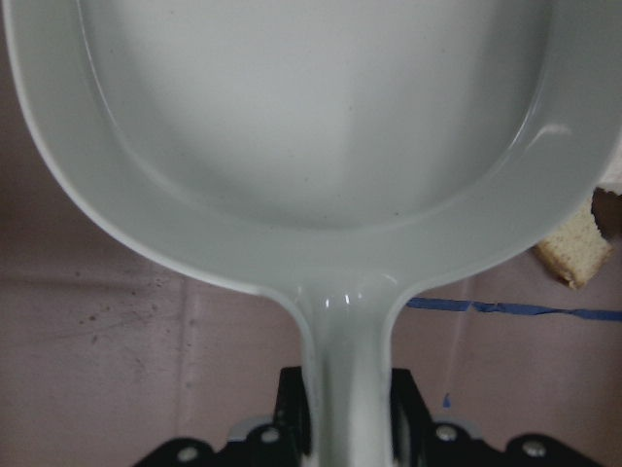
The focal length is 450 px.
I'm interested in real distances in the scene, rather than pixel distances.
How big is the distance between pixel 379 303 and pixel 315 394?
0.119 ft

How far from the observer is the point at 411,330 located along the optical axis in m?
0.413

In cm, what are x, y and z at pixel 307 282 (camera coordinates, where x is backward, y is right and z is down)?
(-16.1, -0.2, 1.7)

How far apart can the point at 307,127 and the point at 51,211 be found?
0.273m

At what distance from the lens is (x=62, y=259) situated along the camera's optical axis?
38.1 centimetres

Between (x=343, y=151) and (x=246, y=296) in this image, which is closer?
(x=343, y=151)

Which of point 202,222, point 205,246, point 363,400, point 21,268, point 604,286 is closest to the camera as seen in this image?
point 363,400

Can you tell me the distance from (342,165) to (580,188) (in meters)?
0.098

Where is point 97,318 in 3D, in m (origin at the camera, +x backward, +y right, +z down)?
(-0.393, -0.187, 0.074)

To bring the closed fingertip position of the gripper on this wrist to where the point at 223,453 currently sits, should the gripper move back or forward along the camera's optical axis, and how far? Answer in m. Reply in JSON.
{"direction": "back", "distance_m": 0.048}

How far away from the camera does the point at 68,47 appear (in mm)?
186

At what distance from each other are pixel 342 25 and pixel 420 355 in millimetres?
311

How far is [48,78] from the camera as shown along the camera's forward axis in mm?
171

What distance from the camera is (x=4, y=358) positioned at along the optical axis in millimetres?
395

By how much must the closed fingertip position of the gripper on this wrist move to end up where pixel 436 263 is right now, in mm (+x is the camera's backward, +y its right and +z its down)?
(-7, 34, -47)

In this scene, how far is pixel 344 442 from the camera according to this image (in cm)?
13.9

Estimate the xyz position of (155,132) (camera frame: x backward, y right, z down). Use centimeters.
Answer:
(-20.2, -7.0, -4.5)

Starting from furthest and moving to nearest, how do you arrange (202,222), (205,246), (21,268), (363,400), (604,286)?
(604,286) > (21,268) > (202,222) > (205,246) > (363,400)

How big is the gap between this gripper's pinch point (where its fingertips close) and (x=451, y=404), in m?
0.314

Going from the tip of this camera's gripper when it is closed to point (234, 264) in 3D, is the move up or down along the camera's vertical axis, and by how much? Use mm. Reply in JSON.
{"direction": "up", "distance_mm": 46}

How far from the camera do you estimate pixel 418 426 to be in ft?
0.392

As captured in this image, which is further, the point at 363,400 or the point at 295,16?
the point at 295,16

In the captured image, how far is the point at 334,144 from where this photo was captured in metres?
0.206

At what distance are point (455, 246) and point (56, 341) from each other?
36.6 cm

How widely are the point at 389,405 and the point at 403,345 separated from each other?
285mm

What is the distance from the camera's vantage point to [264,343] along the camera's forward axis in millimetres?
407

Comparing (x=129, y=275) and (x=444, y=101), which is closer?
(x=444, y=101)
